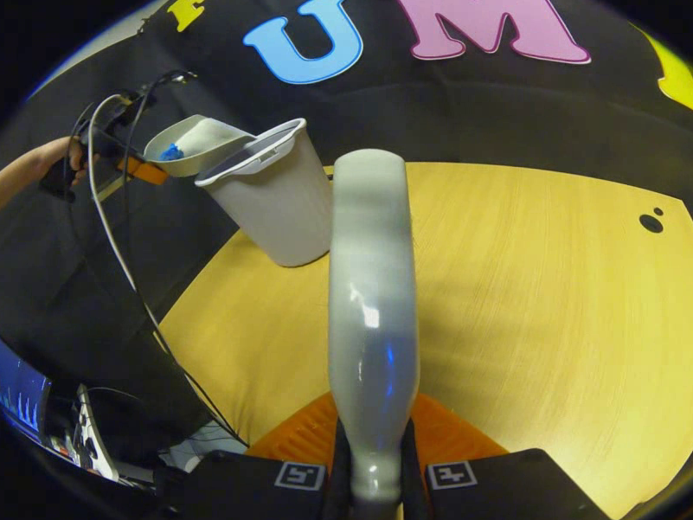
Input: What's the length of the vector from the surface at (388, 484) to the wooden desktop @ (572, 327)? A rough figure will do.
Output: ~31 centimetres
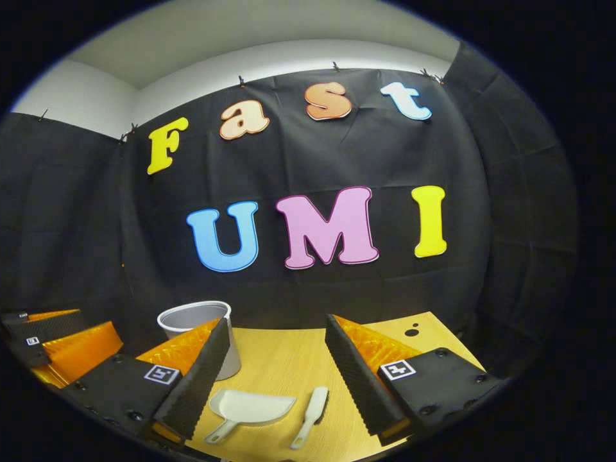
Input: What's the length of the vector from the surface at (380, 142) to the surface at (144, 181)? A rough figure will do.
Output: ~86 centimetres
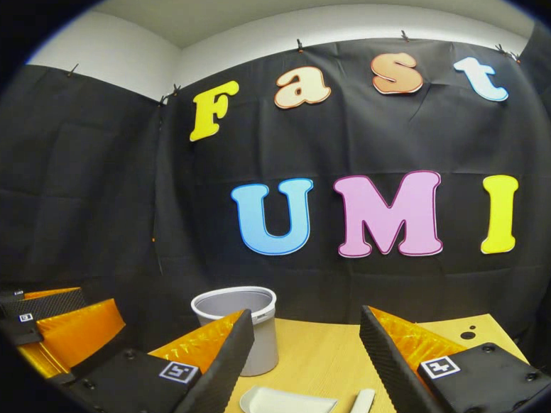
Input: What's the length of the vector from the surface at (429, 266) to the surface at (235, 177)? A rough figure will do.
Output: ~64 centimetres
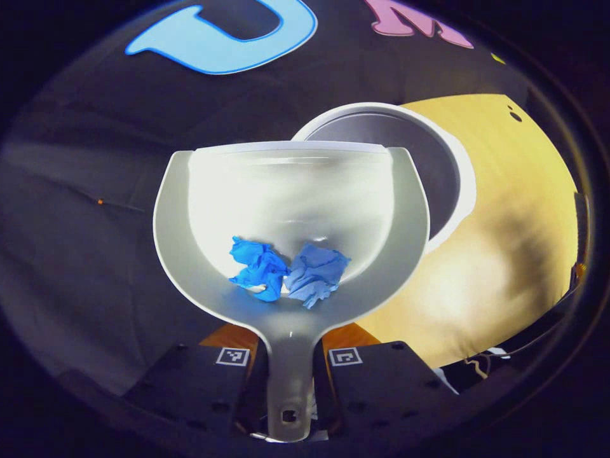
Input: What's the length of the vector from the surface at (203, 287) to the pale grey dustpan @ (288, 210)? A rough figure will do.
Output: ~8 centimetres
